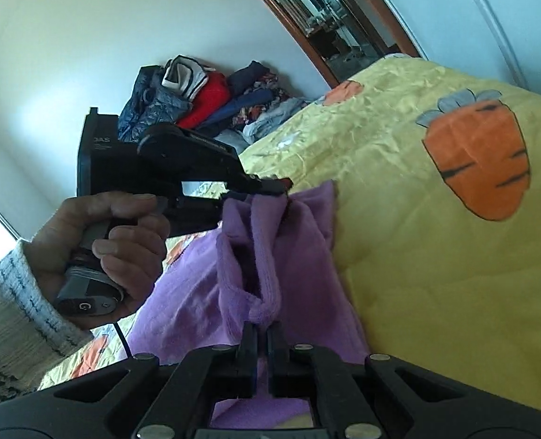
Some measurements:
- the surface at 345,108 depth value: 0.593 meters.
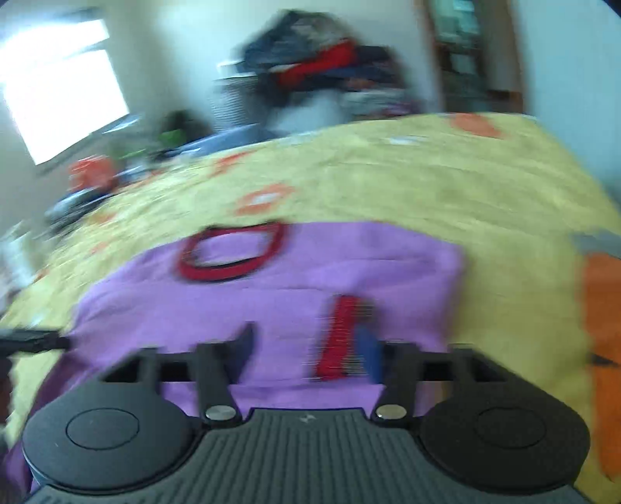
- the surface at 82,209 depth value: 0.995 meters.
